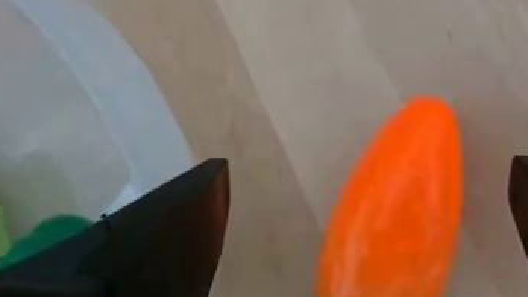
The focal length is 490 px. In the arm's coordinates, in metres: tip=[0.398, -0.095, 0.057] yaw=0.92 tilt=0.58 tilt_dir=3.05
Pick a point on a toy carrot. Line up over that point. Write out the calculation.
Toy carrot: pixel (390, 237)
Going straight down, the gripper lands at: (394, 171)
Gap right in the picture ≈ 0.000 m
Gap up in the picture ≈ -0.018 m
Picture right, in the arm's axes = (cos(yaw), sin(yaw)) = (cos(0.92), sin(0.92)) = (0.606, 0.796)
Picture up, in the arm's axes = (-sin(yaw), cos(yaw)) = (-0.796, 0.606)
Move = gap right * picture right + gap up * picture up = 0.000 * (0.606, 0.796) + (-0.018) * (-0.796, 0.606) = (0.014, -0.011) m
New position = tip + move = (0.398, -0.095) + (0.014, -0.011) = (0.412, -0.106) m
Length of the move = sqrt(0.014^2 + (-0.011)^2) = 0.018 m
Lined up before moving (within 0.02 m)? 0.018 < 0.02, so yes
